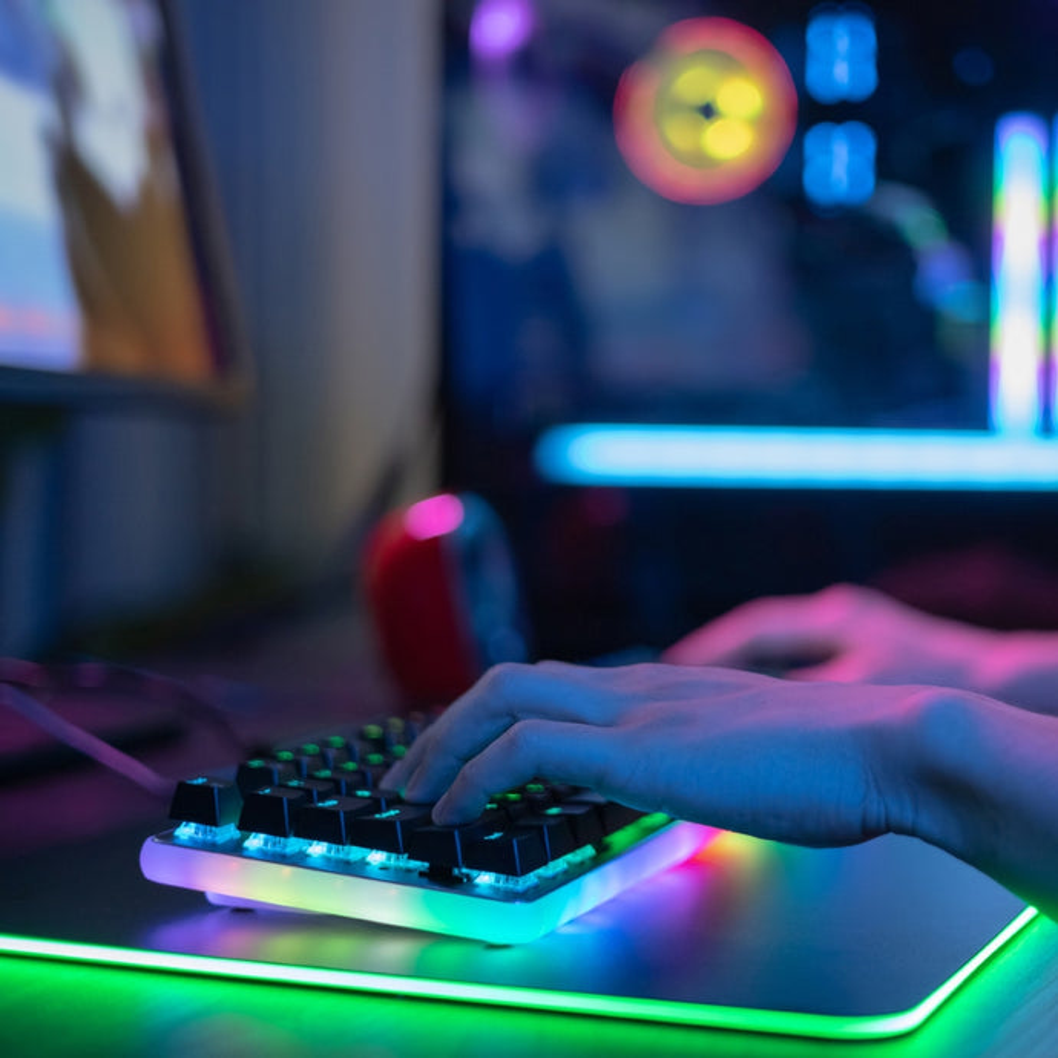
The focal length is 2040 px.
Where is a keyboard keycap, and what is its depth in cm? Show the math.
Location: (506, 851)
Edges: (463, 856), (545, 848)
Span in the image = sqrt((545 - 463)^2 + (856 - 848)^2) = 82 px
Physical span ≈ 2.4 cm
Distance = focal length * physical span / span in the image = 2040 * 2.4 / 82 = 59.7 cm
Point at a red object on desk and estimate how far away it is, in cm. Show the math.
Location: (442, 595)
Edges: (436, 496), (448, 701)
Span in the image = sqrt((448 - 436)^2 + (701 - 496)^2) = 205 px
Physical span ≈ 9.9 cm
Distance = focal length * physical span / span in the image = 2040 * 9.9 / 205 = 98.5 cm
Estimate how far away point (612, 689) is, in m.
0.670
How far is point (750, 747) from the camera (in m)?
0.611
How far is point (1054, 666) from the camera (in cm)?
87.9
